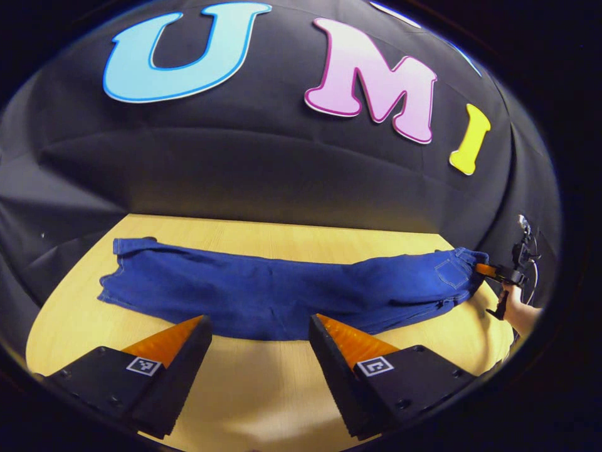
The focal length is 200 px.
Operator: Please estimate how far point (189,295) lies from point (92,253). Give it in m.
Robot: 0.31
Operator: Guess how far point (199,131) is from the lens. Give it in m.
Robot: 0.29
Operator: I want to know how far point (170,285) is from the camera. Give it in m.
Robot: 0.27
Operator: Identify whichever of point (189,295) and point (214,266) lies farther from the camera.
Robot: point (214,266)
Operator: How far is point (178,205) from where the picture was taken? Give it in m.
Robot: 0.44
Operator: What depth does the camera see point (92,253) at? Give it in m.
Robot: 0.27
